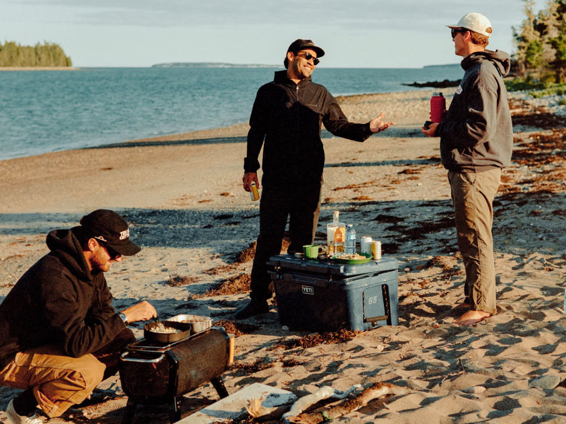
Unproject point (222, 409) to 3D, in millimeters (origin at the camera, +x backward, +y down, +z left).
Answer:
(-4156, 1160, 353)

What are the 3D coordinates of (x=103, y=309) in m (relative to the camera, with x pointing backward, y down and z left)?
(-4.58, 0.63, 1.16)

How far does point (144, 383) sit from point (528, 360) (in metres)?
2.48

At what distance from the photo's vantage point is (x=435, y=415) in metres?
3.87

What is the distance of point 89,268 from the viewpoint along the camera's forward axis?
4370mm

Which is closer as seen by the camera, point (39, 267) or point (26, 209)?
point (39, 267)

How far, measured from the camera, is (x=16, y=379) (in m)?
4.31

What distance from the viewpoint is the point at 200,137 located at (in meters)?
26.5

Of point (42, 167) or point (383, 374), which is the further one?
point (42, 167)

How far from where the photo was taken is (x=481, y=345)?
504 cm

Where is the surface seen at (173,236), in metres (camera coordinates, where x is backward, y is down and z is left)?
(-10.09, 0.34, 1.56)

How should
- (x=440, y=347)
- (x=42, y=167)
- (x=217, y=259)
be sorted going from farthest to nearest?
(x=42, y=167) > (x=217, y=259) > (x=440, y=347)

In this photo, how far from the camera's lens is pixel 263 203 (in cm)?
624

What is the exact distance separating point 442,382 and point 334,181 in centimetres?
950

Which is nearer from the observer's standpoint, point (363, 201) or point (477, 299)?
point (477, 299)

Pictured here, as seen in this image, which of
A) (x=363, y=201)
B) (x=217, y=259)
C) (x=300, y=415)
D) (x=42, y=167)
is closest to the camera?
(x=300, y=415)

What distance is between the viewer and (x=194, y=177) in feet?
51.5

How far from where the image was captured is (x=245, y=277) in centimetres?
756

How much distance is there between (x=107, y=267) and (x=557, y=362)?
117 inches

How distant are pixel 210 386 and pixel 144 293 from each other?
8.58ft

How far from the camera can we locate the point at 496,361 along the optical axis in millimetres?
4716

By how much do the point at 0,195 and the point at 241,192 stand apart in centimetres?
552

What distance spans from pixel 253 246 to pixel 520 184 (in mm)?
5253
